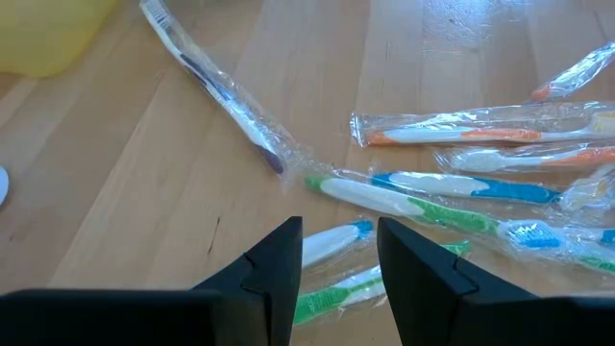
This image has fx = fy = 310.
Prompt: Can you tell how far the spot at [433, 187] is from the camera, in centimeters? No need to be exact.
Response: I'd estimate 19 cm.

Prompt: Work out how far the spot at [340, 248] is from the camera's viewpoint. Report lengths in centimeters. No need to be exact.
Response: Roughly 17 cm.

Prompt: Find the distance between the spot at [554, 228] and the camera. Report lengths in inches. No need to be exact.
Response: Its depth is about 7 in.

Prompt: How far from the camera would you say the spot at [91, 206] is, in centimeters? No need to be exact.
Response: The camera is 18 cm from the spot at [91, 206].

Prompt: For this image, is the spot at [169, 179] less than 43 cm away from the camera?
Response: Yep.

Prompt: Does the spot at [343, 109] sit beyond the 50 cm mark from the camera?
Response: Nope.

